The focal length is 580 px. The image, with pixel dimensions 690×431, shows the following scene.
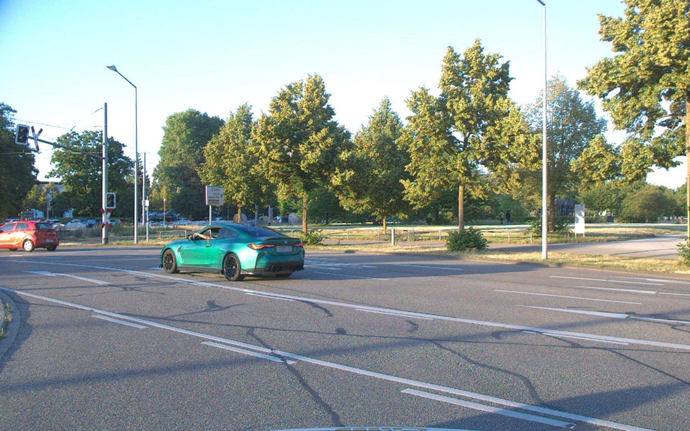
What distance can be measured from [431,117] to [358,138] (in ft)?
48.8

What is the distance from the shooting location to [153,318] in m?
8.67

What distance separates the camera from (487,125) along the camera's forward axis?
85.1ft

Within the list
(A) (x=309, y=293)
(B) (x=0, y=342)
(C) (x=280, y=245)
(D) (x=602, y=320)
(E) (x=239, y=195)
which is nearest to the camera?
(B) (x=0, y=342)

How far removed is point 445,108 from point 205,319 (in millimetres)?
19386

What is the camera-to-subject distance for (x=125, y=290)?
12.4m

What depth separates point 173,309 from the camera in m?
9.80

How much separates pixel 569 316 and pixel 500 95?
60.7 feet

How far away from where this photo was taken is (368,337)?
24.9ft

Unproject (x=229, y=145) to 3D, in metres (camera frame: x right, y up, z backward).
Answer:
(-9.16, 4.80, -43.90)

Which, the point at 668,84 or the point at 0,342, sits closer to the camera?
the point at 0,342

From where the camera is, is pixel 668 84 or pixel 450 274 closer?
pixel 450 274

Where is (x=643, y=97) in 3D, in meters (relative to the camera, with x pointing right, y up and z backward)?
(9.85, 3.67, -19.54)

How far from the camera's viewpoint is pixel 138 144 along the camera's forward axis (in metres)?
37.0

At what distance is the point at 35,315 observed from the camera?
29.6ft

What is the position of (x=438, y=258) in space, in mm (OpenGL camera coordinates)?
(3680, -1834, -24216)

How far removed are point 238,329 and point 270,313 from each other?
55.9 inches

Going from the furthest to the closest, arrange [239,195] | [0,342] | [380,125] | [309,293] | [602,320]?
[239,195] > [380,125] > [309,293] > [602,320] > [0,342]

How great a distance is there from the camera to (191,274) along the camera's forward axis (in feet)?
52.5

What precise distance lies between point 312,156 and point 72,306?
21715mm

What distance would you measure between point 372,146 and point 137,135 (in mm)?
15181

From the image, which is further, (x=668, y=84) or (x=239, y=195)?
(x=239, y=195)

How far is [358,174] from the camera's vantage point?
34.0 meters
